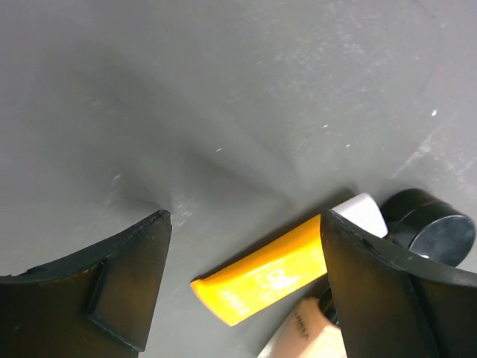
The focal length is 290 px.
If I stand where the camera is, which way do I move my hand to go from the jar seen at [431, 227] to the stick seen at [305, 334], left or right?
Left.
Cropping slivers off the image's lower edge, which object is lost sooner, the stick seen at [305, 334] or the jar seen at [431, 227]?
The stick.
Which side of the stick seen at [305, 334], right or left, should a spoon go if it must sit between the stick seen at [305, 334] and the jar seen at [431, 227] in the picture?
Right.
